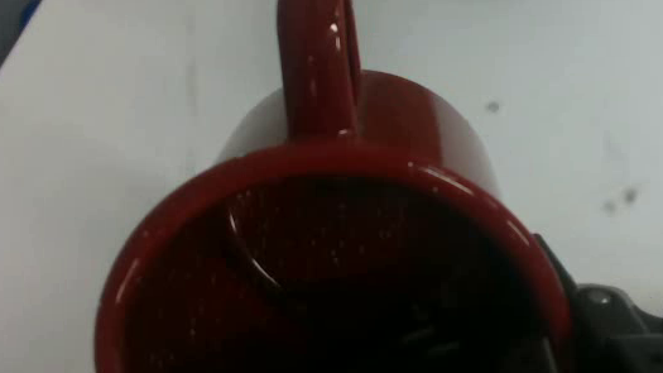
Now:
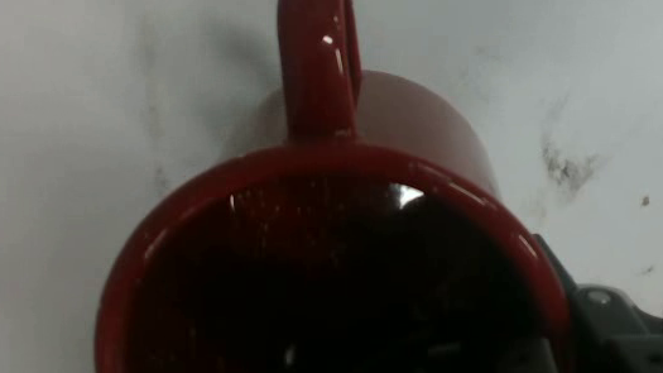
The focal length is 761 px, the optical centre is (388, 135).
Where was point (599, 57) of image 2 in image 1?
[503, 189]
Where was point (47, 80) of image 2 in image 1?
[119, 177]
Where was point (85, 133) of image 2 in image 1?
[139, 217]
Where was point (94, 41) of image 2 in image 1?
[158, 153]
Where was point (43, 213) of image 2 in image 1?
[96, 274]
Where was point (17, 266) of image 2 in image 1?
[67, 315]
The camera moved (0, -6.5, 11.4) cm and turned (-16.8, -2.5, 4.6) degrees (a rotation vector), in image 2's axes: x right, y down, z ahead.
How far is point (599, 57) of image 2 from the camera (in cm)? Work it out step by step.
Match in image 1: (503, 189)
Lens distortion: small
Corrected for the turn = (503, 189) rotated by (16.8, 2.5, -4.6) degrees = (536, -49)
Shift in y = -49 - 57 = -106 px
Pixels from centre = -49 - 135 = -184 px
Depth = (focal length × move down - pixels from centre × move ahead) / shift = (761 × (-6.5) - (-184) × 11.4) / (-106) = (-4946.5 - (-2097.6)) / (-106) = -2848.9 / (-106) = 26.9 cm
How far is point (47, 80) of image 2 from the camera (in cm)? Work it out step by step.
Match in image 1: (119, 177)
Lens distortion: small
Corrected for the turn = (119, 177) rotated by (16.8, 2.5, -4.6) degrees = (145, -28)
Shift in y = -28 - 80 = -108 px
Pixels from centre = -28 - 135 = -163 px
Depth = (focal length × move down - pixels from centre × move ahead) / shift = (761 × (-6.5) - (-163) × 11.4) / (-108) = (-4946.5 - (-1858.2)) / (-108) = -3088.3 / (-108) = 28.6 cm
